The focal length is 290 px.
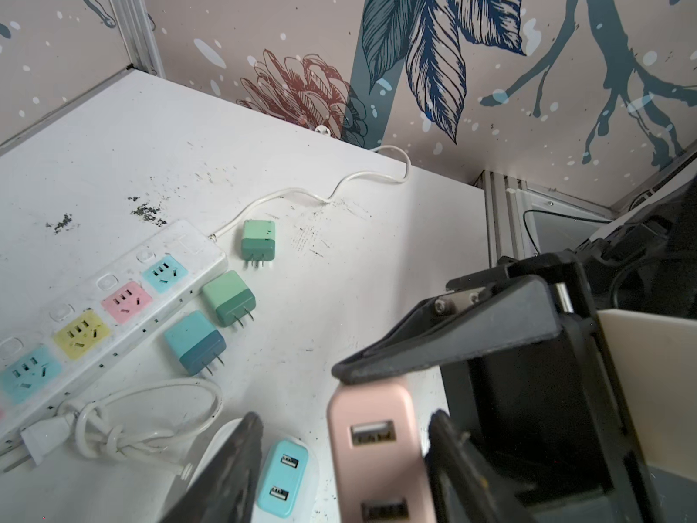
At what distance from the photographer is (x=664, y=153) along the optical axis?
0.50 m

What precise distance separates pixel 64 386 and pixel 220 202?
0.26m

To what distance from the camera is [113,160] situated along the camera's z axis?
42.3 centimetres

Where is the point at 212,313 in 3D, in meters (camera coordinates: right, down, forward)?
(-0.156, 0.055, 0.335)

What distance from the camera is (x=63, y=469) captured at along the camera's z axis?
24.4 centimetres

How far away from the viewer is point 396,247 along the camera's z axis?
0.44 m

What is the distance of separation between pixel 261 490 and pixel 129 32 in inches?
29.07

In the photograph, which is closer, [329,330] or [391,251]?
[329,330]

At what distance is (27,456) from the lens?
0.780 feet

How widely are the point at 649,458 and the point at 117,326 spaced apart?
370 millimetres

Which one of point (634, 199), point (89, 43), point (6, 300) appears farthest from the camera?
point (634, 199)

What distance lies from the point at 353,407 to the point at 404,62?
0.53m

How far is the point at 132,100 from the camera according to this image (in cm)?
49.9

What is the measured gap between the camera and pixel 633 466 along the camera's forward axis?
105 millimetres

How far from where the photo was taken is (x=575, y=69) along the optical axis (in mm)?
436

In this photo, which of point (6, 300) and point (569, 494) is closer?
point (569, 494)

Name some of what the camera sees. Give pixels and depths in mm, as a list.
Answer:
- pink plug (373, 452): 82 mm

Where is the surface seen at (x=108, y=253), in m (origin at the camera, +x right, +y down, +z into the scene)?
(-0.288, -0.010, 0.348)
